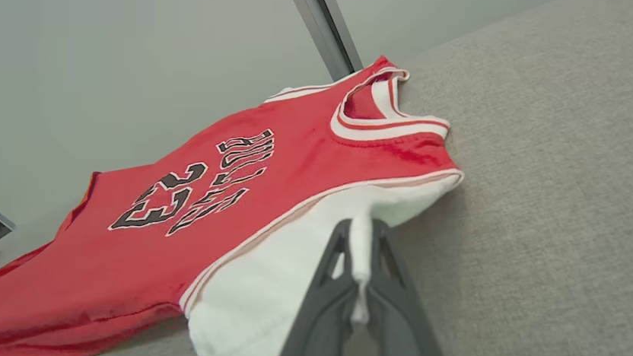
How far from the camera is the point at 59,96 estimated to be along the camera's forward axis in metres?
0.825

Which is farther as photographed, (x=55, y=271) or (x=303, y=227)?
(x=55, y=271)

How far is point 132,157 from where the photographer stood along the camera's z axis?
35.35 inches

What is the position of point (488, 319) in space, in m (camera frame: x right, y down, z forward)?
(0.072, 0.059, 0.143)

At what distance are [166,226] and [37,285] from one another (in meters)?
0.105

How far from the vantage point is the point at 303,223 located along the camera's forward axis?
174 millimetres

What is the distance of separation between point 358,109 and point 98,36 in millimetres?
636

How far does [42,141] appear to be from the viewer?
2.959 feet

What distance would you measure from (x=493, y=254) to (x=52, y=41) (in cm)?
86.5

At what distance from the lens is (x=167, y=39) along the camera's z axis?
2.377ft

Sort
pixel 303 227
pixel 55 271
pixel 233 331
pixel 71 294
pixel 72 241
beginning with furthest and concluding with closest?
pixel 72 241 > pixel 55 271 > pixel 71 294 > pixel 303 227 > pixel 233 331

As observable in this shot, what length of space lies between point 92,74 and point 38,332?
65.9 centimetres

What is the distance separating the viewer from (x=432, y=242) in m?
0.184

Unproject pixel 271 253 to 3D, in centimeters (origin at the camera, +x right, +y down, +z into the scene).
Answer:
(-2.0, 3.4, 16.9)

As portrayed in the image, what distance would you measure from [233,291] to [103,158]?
87.7 cm

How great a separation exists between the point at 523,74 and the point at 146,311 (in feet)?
0.978

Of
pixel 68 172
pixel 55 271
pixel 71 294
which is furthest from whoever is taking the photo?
pixel 68 172

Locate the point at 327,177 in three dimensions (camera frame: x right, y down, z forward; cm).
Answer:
(0.8, 0.0, 25.1)

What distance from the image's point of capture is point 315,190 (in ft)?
0.800

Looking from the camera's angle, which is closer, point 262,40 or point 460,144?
point 460,144

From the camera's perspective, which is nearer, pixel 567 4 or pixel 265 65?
pixel 567 4

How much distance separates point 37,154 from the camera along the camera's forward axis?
929 mm

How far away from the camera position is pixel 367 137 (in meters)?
0.263
